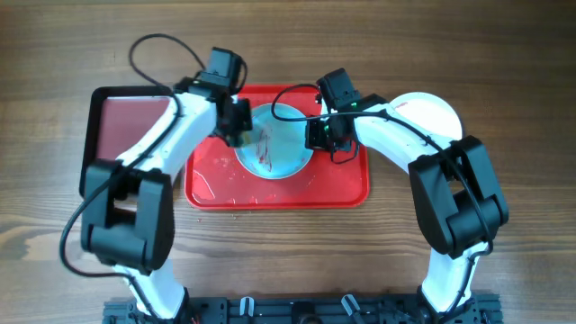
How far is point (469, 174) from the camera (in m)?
0.532
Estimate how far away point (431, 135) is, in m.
0.548
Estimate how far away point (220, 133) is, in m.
0.807
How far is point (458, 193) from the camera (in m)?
0.523
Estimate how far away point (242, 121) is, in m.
0.803
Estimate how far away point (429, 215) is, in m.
0.502
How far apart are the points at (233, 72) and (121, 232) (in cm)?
34.9
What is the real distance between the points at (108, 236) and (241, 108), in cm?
39.9
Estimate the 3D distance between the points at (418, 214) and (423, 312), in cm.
25.8
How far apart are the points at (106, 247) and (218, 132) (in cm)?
37.4
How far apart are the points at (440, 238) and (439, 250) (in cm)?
2.8
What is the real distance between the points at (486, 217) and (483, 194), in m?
0.028
